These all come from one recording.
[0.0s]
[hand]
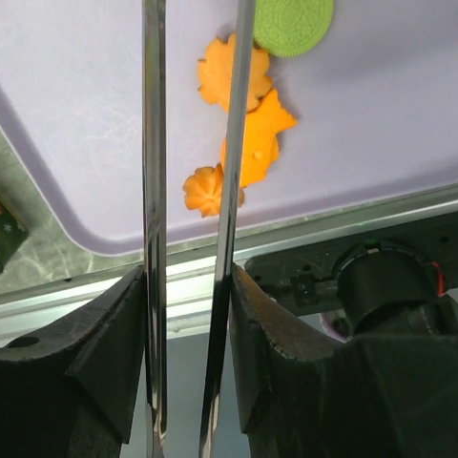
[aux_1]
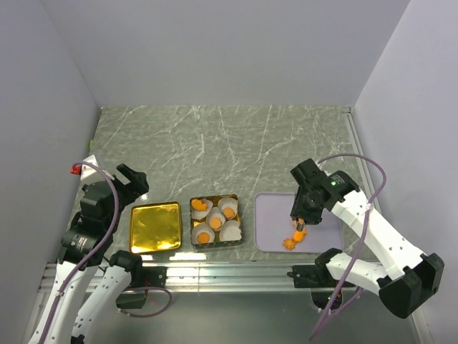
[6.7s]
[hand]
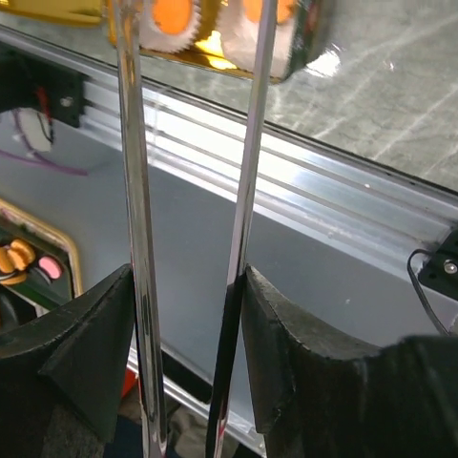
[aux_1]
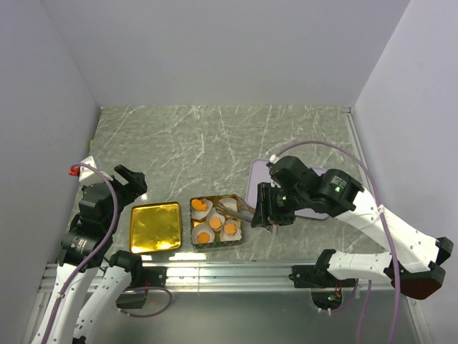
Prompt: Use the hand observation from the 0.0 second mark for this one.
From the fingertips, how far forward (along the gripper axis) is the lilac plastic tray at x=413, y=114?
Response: In the gripper's forward direction, the gap from the tips to the lilac plastic tray at x=413, y=114 measures 12.3 centimetres.

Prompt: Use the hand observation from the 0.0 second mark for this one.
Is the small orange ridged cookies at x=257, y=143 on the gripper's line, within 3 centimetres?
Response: no

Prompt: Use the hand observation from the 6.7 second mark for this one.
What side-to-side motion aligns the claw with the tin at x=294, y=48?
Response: Measured sideways from the fingers, the position of the tin at x=294, y=48 is 6.9 centimetres right.

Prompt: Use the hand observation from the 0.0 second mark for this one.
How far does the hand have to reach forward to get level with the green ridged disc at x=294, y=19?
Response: Counting only the direction the gripper points, the green ridged disc at x=294, y=19 is ahead of the jaw tips by 13.3 centimetres.

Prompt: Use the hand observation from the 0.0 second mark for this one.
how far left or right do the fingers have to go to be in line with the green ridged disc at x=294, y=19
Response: The sideways correction needed to align the end effector with the green ridged disc at x=294, y=19 is 5.4 centimetres right.

